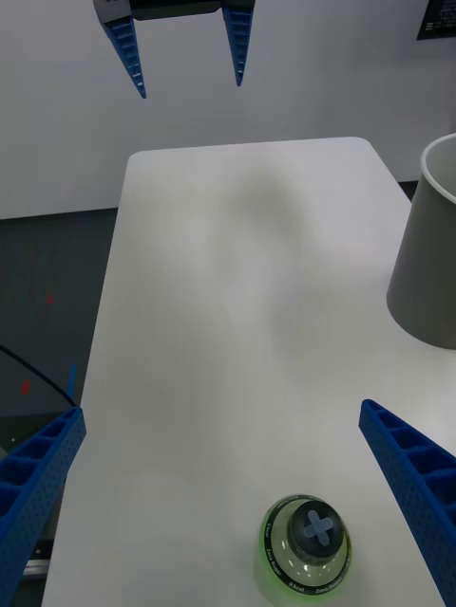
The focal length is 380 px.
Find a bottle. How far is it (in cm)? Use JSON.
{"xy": [299, 548], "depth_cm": 20.8}
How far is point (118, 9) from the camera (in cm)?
38.0
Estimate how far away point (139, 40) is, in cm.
143.0
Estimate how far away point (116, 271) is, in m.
0.64
